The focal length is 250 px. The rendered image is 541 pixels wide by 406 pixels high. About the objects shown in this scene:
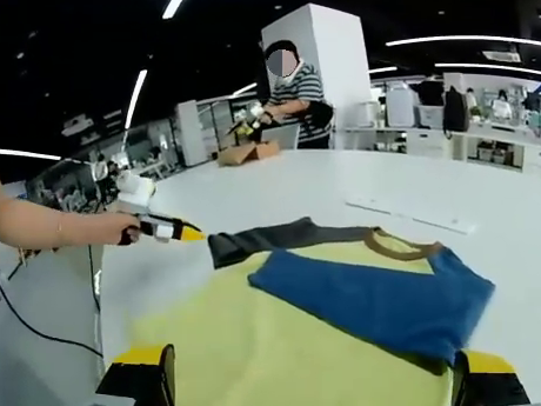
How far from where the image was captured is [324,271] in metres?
0.325

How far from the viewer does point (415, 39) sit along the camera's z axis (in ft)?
12.525

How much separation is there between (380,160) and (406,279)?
724 millimetres

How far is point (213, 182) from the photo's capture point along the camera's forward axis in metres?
1.121

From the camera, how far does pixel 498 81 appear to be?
129.58 inches

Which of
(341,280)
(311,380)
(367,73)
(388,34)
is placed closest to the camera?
(311,380)

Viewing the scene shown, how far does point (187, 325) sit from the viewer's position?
0.944 feet

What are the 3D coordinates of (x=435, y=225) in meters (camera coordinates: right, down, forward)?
(0.300, 0.034, 0.385)

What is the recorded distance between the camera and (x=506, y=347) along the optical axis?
0.126 m

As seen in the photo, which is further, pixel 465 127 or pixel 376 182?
pixel 465 127

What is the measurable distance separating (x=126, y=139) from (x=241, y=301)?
580.2 centimetres

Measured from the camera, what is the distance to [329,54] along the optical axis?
276.7cm

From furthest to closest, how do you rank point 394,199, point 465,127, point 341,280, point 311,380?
point 465,127, point 394,199, point 341,280, point 311,380

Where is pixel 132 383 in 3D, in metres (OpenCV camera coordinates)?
(-0.056, 0.063, 0.065)

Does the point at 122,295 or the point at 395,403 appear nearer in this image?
the point at 395,403

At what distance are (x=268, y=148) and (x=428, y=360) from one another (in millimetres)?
1406

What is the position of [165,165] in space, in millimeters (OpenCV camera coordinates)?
(-2376, -888, 5245)

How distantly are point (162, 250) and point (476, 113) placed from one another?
5.587 metres

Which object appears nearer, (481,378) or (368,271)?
(481,378)

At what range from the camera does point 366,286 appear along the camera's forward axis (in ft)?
0.908

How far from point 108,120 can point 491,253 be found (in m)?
6.377

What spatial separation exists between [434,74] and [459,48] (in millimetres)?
1036

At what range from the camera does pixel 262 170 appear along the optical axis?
1111 mm
